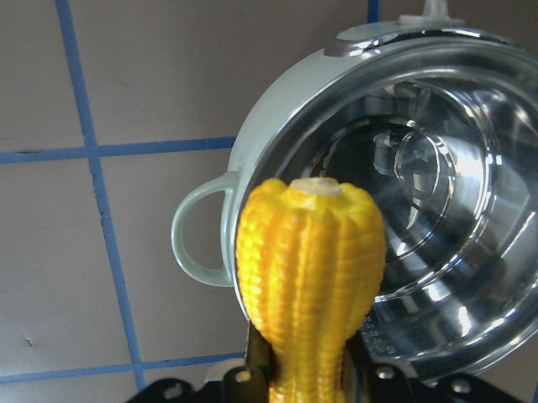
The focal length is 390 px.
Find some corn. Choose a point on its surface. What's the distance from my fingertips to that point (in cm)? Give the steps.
Where the fingertips would meet: at (301, 342), depth ≈ 16.0 cm
Corn: at (309, 277), depth ≈ 11.7 cm
Ahead = object depth − fingertip depth = 11.7 − 16.0 = -4.3 cm
Right of the fingertips ≈ -0.1 cm
Down from the fingertips ≈ -3.5 cm
Total distance = √(ahead² + right² + down²) = √((-4.3)² + (-0.1)² + (-3.5)²) = 5.5 cm
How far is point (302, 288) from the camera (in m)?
0.12
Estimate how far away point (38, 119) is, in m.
0.32
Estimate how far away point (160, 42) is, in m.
0.30
